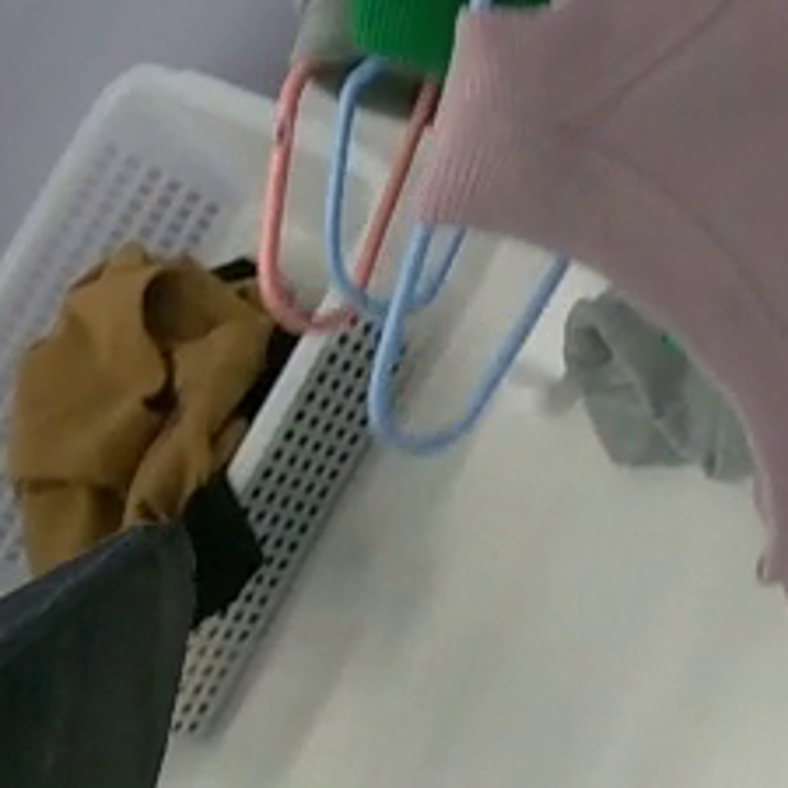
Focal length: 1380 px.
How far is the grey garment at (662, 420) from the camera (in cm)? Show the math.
Real span: about 10.1 cm
Opposite edges: (569, 318), (715, 478)
Span in pixels = sqrt((715 - 569)^2 + (478 - 318)^2) = 217 px
Depth = focal length * real span / span in pixels = 1380 * 10.1 / 217 = 64.2 cm
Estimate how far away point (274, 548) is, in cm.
68.7
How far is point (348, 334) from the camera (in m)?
0.66
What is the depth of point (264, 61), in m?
0.90
